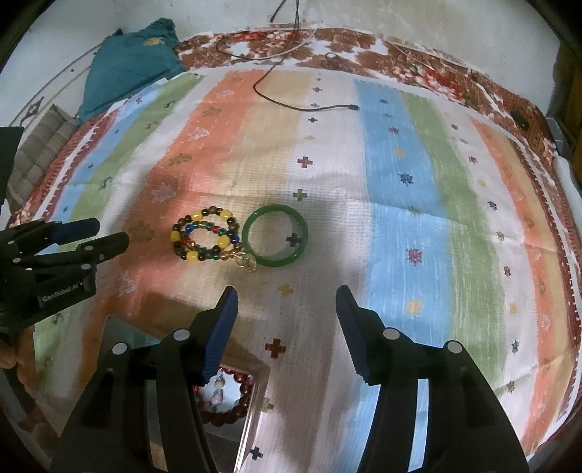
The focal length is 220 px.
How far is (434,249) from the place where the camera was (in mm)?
228

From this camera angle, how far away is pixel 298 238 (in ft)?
0.789

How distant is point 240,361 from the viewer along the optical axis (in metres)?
0.183

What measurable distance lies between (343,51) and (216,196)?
0.616 meters

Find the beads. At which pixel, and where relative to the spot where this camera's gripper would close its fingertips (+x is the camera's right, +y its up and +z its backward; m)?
[205, 234], offset (-0.099, 0.041, -0.117)

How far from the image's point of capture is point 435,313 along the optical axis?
197 millimetres

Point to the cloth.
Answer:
(400, 203)

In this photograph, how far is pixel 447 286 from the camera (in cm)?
20.9

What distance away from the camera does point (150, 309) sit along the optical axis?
200 mm

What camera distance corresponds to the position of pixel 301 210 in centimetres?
25.5

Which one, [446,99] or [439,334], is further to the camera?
[446,99]

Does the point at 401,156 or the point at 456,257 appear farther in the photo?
the point at 401,156

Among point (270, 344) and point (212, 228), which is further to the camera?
point (212, 228)

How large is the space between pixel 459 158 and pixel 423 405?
0.402 meters

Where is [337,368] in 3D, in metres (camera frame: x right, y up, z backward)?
(0.043, -0.119, -0.176)

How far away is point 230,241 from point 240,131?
196 millimetres

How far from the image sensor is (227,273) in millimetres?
224

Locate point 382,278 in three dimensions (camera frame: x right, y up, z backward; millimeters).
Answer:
(95, -41, -217)

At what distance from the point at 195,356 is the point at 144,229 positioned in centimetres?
24.0
